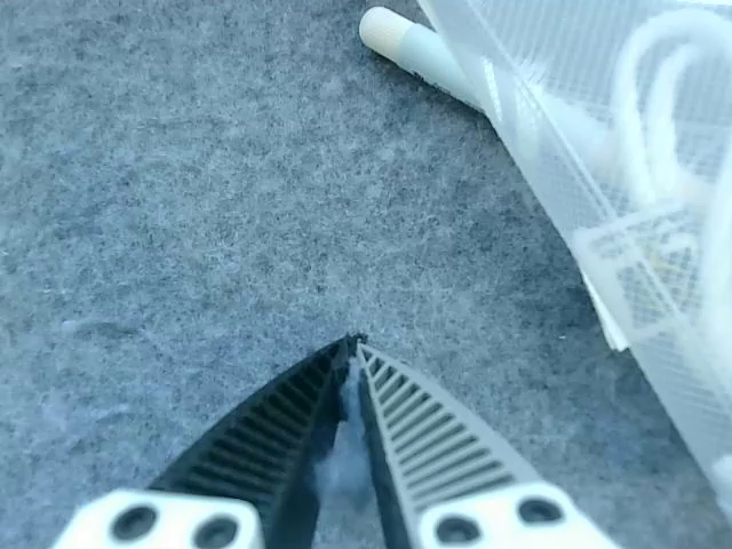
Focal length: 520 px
Query: Is it the spot at pixel <626, 456> or the spot at pixel <132, 132> that's closer to the camera?
Result: The spot at pixel <626, 456>.
Query: For my depth test, please say which of the spot at pixel <196, 46> and the pouch at <595, 172> is the farther object.
Result: The spot at pixel <196, 46>.
Query: What's the camera depth reading for the pale pen at <400, 39>?
Result: 15.1 cm.
Query: Measured from the camera, is the spot at pixel <596, 136> farther than the spot at pixel <133, 300>? Return a boolean.
Result: False
Query: How far into the scene is the spot at pixel <335, 340>, counting from the camera?
Result: 14.7 cm.
Query: In this picture, how far from the camera is the spot at pixel <475, 412>?
Result: 13.8 cm.
Query: Distance from the pouch at <595, 172> to the spot at pixel <132, 132>?
Result: 14.0 cm.
